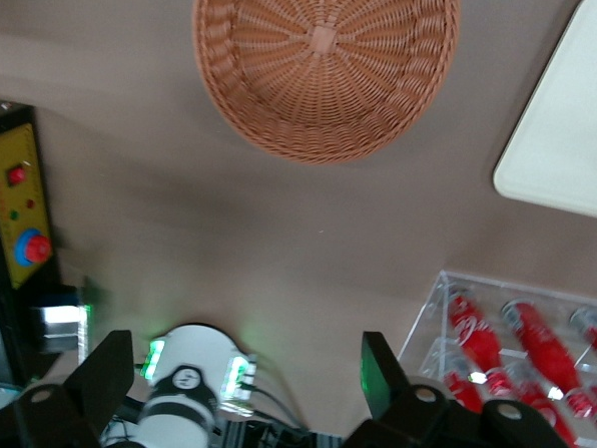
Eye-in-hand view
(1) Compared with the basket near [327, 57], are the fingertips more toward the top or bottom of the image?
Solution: Bottom.
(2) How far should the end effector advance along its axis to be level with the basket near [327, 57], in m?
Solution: 0.353 m.
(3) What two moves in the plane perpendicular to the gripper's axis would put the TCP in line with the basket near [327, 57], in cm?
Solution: Right by 7.4 cm, then up by 18.9 cm.
